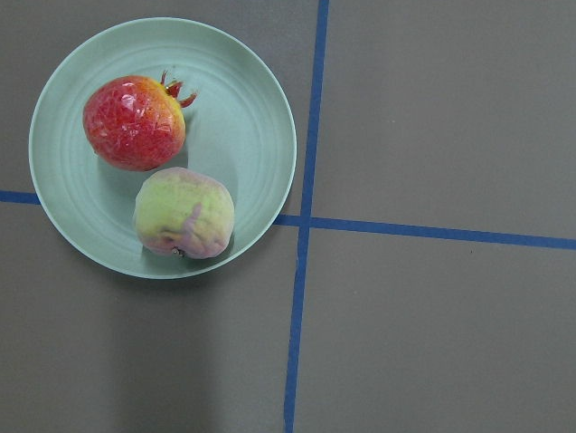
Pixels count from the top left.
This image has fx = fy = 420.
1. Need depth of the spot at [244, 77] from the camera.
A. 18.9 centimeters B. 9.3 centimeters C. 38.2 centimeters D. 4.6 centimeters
C. 38.2 centimeters
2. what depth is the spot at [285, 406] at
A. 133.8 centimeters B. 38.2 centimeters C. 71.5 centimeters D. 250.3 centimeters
B. 38.2 centimeters
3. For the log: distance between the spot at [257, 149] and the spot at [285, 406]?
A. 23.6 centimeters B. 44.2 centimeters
A. 23.6 centimeters
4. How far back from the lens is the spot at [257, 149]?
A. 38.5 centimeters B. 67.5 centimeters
A. 38.5 centimeters
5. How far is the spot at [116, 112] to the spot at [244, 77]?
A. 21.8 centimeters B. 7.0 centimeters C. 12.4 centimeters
C. 12.4 centimeters
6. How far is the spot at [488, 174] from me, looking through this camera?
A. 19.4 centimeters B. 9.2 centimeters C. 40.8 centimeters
C. 40.8 centimeters
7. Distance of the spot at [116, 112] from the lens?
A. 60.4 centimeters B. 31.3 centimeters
B. 31.3 centimeters
